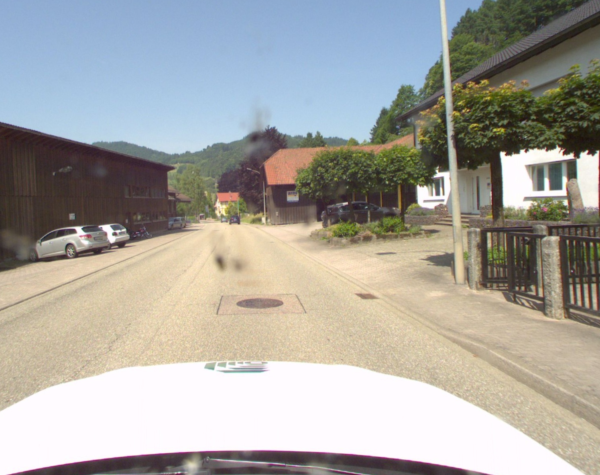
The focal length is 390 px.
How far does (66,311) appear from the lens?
6.32 meters

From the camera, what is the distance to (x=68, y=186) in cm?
2335

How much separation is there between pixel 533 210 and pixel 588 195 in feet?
4.92

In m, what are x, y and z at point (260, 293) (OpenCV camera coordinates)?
(-0.81, 1.05, 7.47)

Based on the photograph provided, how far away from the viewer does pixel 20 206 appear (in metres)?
19.1

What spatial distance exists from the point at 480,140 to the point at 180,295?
6.07m

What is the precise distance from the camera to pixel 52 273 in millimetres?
10799

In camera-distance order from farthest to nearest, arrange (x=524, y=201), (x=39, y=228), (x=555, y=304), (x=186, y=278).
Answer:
(x=39, y=228)
(x=524, y=201)
(x=186, y=278)
(x=555, y=304)

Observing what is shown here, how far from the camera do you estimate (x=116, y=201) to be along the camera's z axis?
98.2 ft

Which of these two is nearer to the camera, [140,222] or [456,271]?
[456,271]

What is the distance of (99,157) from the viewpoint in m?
27.3

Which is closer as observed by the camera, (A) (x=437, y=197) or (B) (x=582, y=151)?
(B) (x=582, y=151)

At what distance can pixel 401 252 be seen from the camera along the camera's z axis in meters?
12.9

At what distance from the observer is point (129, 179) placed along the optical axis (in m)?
32.2

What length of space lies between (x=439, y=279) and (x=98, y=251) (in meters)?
16.0

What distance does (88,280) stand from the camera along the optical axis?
9.73 m

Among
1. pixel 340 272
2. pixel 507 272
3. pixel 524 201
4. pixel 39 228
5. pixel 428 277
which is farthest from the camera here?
pixel 39 228

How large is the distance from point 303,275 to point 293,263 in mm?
2512

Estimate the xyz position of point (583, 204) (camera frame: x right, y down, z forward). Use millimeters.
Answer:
(9033, -1136, 14610)

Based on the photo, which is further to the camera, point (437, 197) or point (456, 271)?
point (437, 197)

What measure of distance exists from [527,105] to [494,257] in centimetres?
270

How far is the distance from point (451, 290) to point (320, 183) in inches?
369

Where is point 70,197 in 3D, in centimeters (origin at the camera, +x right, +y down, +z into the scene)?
(-1542, -262, 2375)
